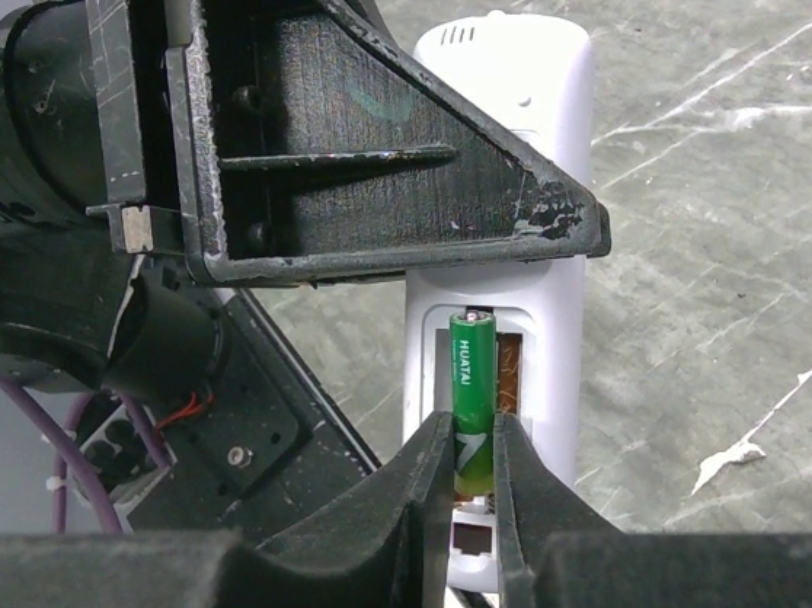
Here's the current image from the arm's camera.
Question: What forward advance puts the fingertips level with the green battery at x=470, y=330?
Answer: 0.3 inches

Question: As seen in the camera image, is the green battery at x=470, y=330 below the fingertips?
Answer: no

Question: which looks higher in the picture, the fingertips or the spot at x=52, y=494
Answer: the fingertips

